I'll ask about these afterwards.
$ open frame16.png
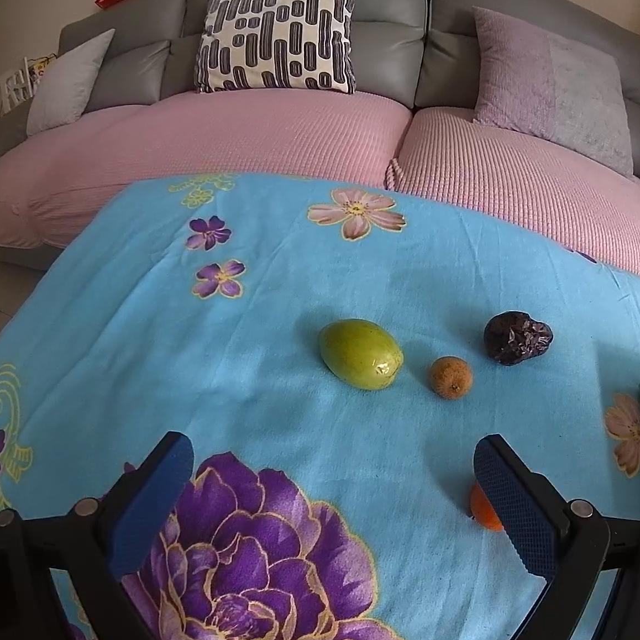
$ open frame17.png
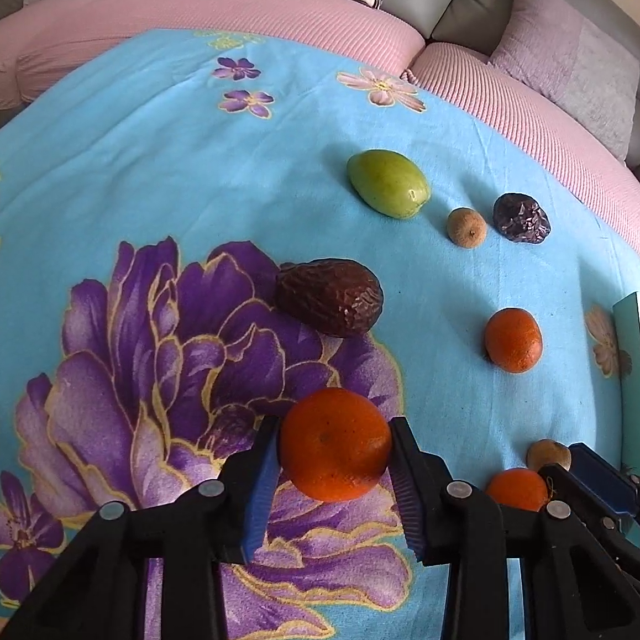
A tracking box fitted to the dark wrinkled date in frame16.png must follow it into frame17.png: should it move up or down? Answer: Up.
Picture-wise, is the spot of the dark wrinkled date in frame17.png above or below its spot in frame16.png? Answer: Above.
